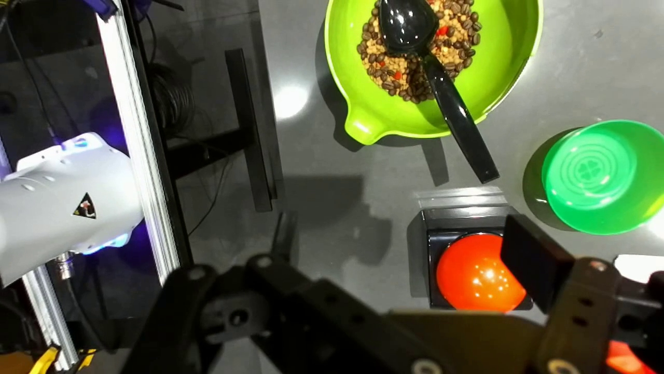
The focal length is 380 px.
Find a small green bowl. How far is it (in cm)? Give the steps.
Location: (596, 176)
Edge pixels: (602, 121), (602, 235)
Size in pixels = 235 - 121 = 114 px
True size: about 11.9 cm
Distance from the camera = focal length * true size / size in pixels = 380 * 11.9 / 114 = 39.7 cm
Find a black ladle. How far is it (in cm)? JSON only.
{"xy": [457, 117], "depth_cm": 34.6}
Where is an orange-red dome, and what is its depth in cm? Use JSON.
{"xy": [479, 272], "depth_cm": 36.5}
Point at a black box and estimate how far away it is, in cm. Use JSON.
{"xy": [433, 249], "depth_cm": 39.8}
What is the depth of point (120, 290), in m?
0.655
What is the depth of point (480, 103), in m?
0.379
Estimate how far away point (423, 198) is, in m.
0.466
